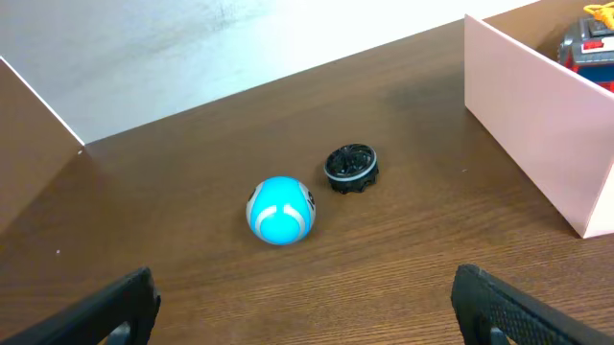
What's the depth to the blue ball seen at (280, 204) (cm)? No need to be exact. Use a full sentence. From where the picture was taken, the blue ball seen at (280, 204) is about 25cm away.
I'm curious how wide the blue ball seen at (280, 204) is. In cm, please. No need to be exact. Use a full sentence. To fit around the blue ball seen at (280, 204), the fingers should spread 6cm.
